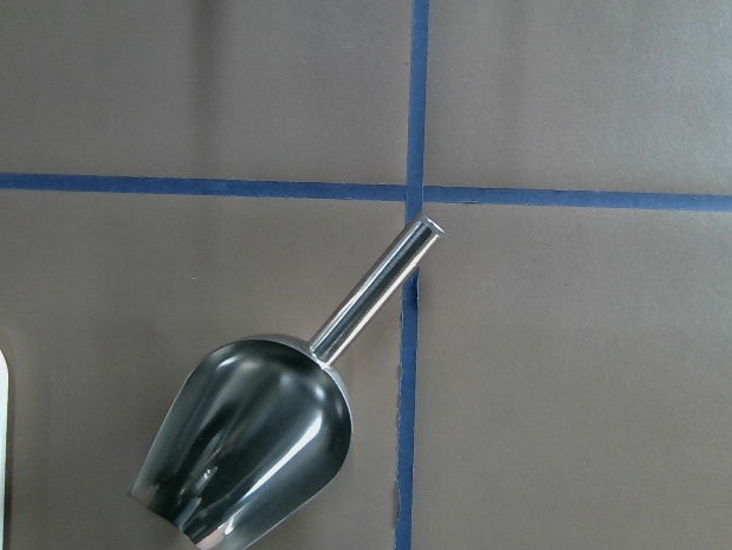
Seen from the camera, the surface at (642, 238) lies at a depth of fourteen inches.
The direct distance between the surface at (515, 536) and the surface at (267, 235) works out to ten inches.
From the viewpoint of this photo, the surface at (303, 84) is fourteen inches away.
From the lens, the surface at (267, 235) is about fourteen inches away.
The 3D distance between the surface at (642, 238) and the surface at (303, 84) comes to nine inches.
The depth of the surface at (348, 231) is fourteen inches.
